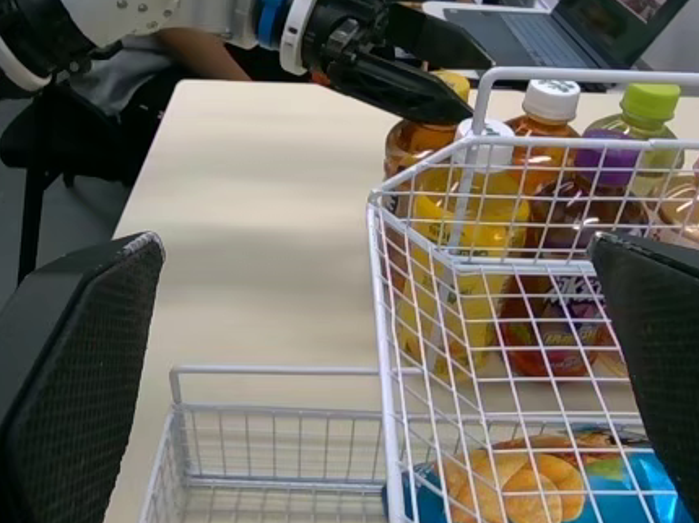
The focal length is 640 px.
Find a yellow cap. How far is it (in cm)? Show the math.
Position in the image: (652, 101)
Edge pixels: (623, 100), (677, 103)
Size in the image = sqrt((677 - 623)^2 + (103 - 100)^2) = 54 px
Physical size ≈ 3.1 cm
Distance = focal length * physical size / size in the image = 640 * 3.1 / 54 = 36.7 cm
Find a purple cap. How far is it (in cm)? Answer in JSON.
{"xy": [595, 166], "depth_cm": 32.2}
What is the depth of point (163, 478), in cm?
30.9
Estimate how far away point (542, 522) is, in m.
0.226
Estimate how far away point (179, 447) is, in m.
0.337
